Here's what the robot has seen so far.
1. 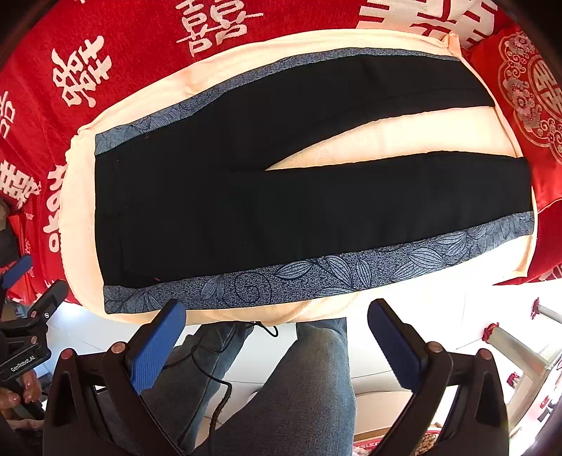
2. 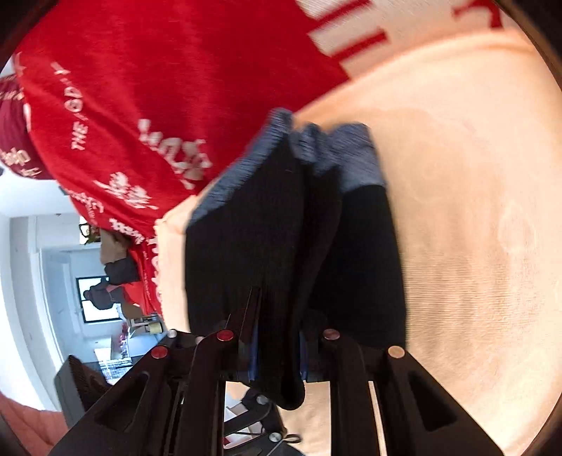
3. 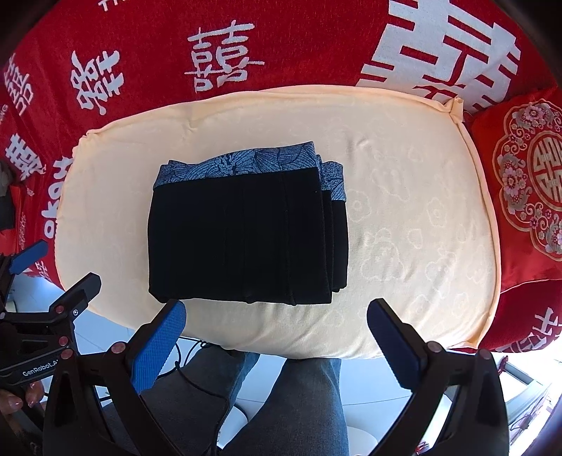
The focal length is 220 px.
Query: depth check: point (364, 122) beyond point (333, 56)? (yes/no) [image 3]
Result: yes
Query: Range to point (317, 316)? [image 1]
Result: Looking through the camera, point (317, 316) is about 12.3 in away.
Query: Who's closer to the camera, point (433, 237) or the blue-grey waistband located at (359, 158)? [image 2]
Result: Between point (433, 237) and the blue-grey waistband located at (359, 158), the one closer to the camera is point (433, 237).
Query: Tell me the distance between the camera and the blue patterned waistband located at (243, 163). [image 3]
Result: From where the picture was taken, the blue patterned waistband located at (243, 163) is about 10.5 in away.
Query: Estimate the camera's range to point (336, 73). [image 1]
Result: The camera is separated from point (336, 73) by 9.8 in.
